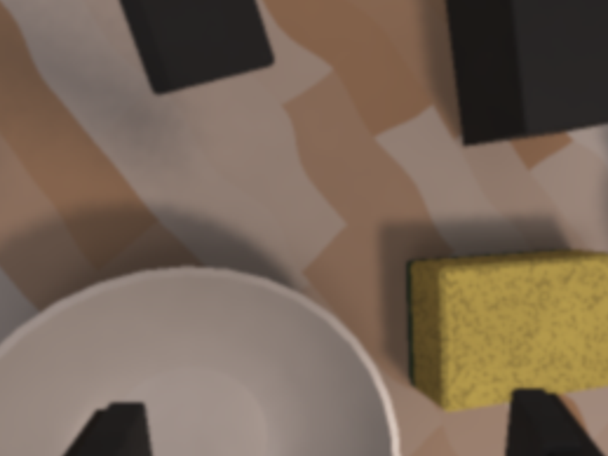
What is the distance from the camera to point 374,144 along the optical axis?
26.7 centimetres

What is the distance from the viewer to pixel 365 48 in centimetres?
26.5

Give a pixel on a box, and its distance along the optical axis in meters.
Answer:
(543, 45), 0.223 meters

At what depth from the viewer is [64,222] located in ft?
0.79

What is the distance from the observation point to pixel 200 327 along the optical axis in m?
0.24

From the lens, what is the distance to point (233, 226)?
25.5 cm

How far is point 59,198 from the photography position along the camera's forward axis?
24.1cm

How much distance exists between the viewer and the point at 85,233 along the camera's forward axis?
0.24 metres

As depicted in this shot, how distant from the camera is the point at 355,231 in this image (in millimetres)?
267

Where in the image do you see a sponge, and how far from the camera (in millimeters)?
[515,325], 241 millimeters
